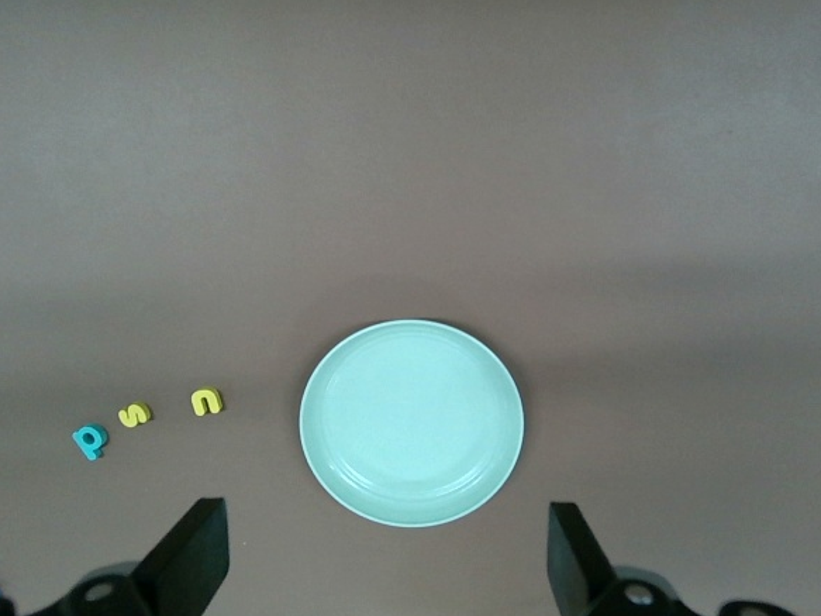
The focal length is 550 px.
Ignoring sideways offset, the round mint-green plate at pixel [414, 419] is ahead of the fingertips along the gripper's pointing direction by 33.1 centimetres.
To be in line with the round mint-green plate, the fingertips should slide 0.1 centimetres to the right.
